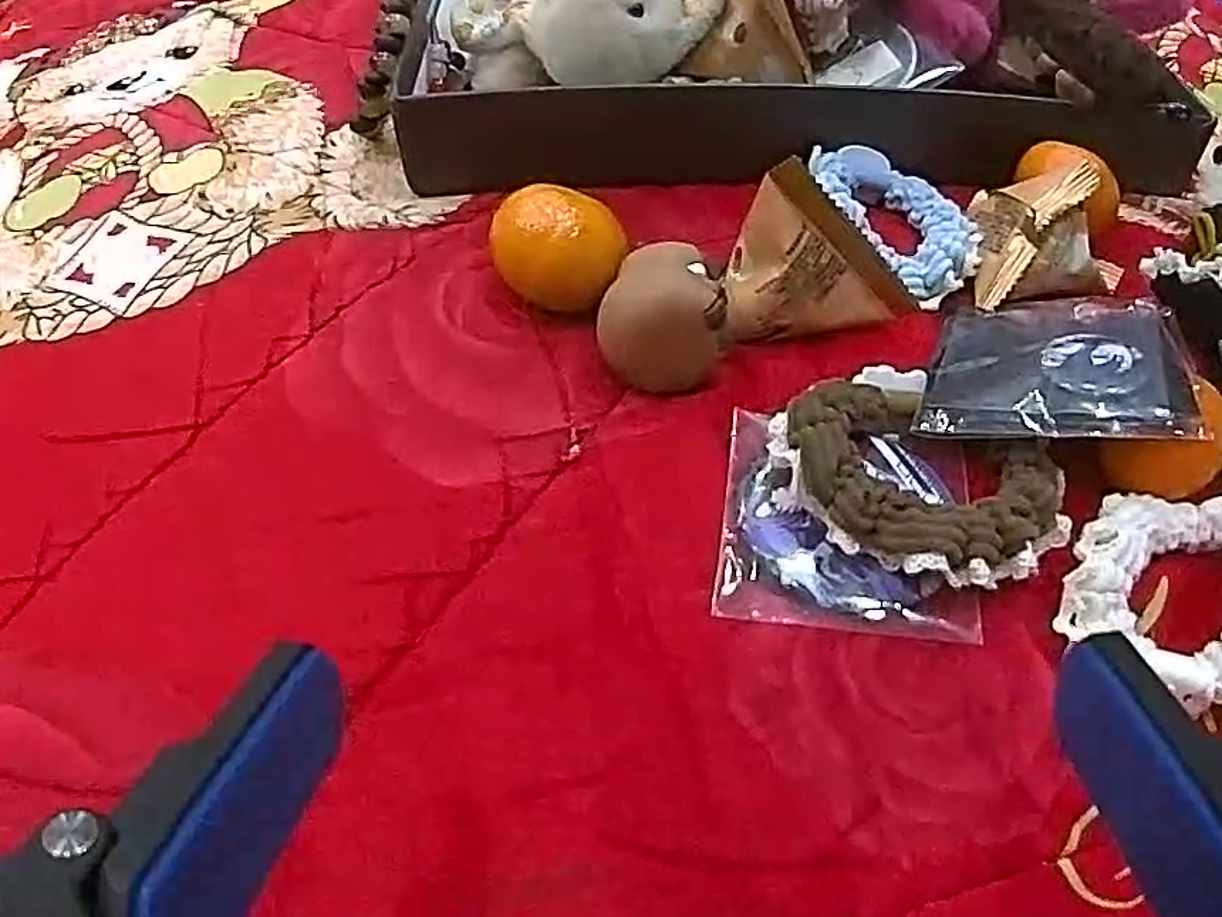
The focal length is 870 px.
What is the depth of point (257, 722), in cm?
8.7
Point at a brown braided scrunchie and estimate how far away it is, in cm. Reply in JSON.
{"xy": [831, 411], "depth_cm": 20.6}
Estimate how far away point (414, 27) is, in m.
0.292
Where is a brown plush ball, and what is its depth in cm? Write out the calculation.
Pixel: (665, 309)
Endpoints: (657, 245), (662, 394)
Size in pixels = sqrt((662 - 657)**2 + (394 - 245)**2) = 149 px
Actual size ~ 3.9 cm
Distance from the camera = focal length * actual size / size in pixels = 870 * 3.9 / 149 = 22.8 cm
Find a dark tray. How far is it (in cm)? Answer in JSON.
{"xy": [657, 130], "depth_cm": 27.6}
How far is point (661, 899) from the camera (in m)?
0.145
